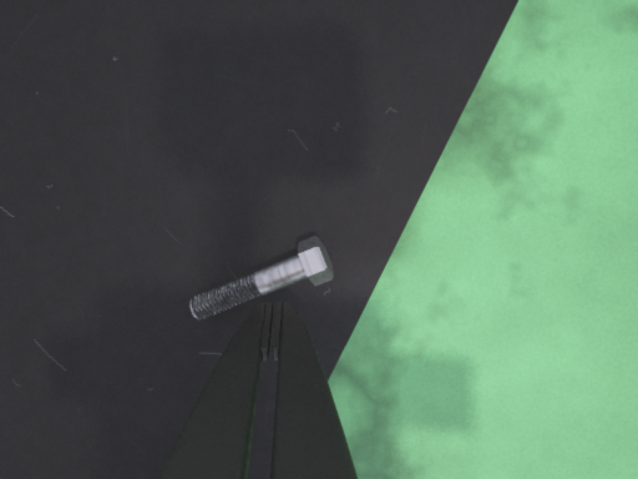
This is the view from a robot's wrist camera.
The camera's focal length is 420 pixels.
Input: Break down the path from the hand to the spot at pixel [566, 9] into its three gripper-frame parts. (Unit: centimeters) Round it. Digits only. Count right and up and forward as positive.
Output: [+9, +8, +4]
Input: How far does the arm still need to advance before the fingertips are even with the spot at pixel [56, 50]? (Unit: centimeters) Round it. Digits only.
Output: 7
Input: How far is the spot at pixel [121, 331] from the end of the gripper fingers? (Unit: centimeters) Round it. Digits only.
Output: 6
Input: For alignment with the spot at pixel [56, 50], how should the TCP move across and up or down in its own frame? (Unit: centimeters) Round it. Digits only. Count right and up as positive.
Output: [-8, +7]
Input: In this picture, how far from the camera is the bolt? (Unit: centimeters) Round it. Digits only.
Output: 13
